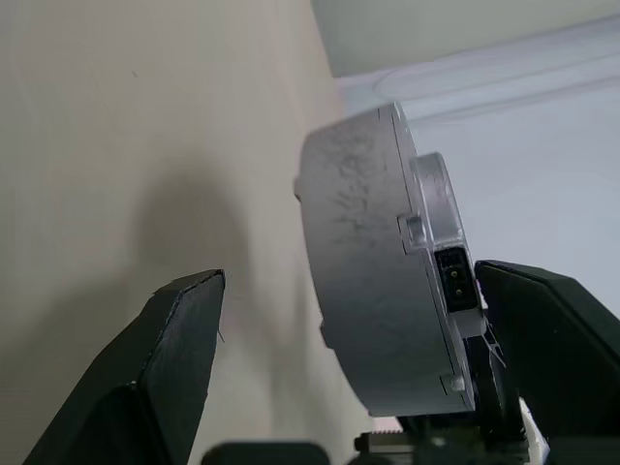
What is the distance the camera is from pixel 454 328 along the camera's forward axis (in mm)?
94

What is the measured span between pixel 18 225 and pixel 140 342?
58mm

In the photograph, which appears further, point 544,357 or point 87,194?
point 87,194

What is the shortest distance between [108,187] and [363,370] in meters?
0.101

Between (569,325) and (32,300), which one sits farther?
(32,300)

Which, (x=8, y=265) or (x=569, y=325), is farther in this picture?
(x=8, y=265)

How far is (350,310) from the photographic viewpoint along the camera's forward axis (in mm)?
101

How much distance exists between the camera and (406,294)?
0.097m

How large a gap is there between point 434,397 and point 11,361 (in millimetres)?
110

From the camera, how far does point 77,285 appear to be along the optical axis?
11.0cm

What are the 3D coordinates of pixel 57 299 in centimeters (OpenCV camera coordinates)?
(-7.0, 1.7, 10.4)

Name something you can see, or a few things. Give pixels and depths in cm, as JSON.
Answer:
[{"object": "small dark connector socket", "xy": [450, 275], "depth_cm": 9.6}]

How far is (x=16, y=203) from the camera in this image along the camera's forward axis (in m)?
0.096

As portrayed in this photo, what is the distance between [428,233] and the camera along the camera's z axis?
98 millimetres

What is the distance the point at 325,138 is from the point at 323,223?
0.084 ft

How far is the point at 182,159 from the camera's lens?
0.576 feet

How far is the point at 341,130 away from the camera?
0.356 feet

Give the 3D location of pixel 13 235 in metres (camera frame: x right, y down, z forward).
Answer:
(-0.075, 0.000, 0.095)
